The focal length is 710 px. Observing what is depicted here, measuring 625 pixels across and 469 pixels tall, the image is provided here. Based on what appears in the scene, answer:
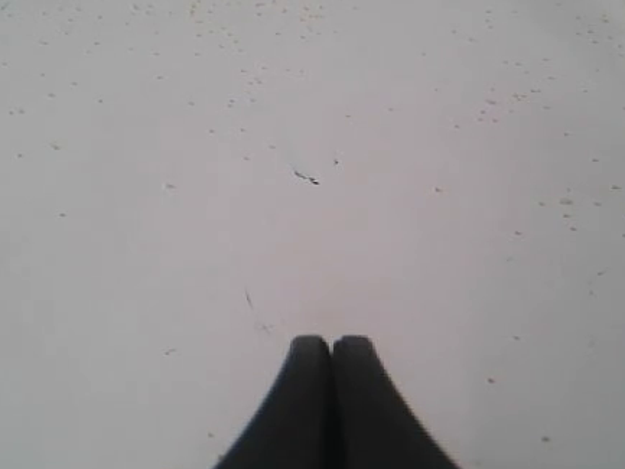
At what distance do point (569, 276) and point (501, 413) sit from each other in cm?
6.6

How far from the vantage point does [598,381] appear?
247mm

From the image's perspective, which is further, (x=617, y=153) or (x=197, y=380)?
(x=617, y=153)

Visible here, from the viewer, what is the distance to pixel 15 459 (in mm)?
244

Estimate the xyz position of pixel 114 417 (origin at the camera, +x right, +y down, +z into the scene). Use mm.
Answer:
(-68, 63, 251)

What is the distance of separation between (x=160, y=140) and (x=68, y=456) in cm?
15.7

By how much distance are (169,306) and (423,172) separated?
0.413ft

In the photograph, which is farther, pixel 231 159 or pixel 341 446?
pixel 231 159

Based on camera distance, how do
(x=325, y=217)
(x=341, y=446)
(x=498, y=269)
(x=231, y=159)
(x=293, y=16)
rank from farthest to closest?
(x=293, y=16)
(x=231, y=159)
(x=325, y=217)
(x=498, y=269)
(x=341, y=446)

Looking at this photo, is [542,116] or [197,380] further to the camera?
[542,116]

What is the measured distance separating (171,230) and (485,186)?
138 millimetres

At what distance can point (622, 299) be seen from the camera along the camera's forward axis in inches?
10.52

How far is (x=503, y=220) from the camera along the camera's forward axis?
29.7cm

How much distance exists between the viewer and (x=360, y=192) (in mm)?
313

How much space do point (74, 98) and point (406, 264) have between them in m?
0.202

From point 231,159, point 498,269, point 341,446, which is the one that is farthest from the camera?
point 231,159

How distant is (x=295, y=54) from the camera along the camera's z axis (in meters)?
0.386

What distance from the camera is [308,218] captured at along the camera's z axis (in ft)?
1.000

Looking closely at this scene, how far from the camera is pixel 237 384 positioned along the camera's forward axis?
25.5 centimetres

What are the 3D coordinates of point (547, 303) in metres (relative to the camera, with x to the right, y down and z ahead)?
(0.088, 0.026, 0.268)

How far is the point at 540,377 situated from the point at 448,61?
18.6 centimetres

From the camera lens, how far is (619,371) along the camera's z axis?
248 millimetres

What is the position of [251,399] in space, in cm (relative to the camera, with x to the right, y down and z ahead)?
(-2.1, 5.7, 25.2)
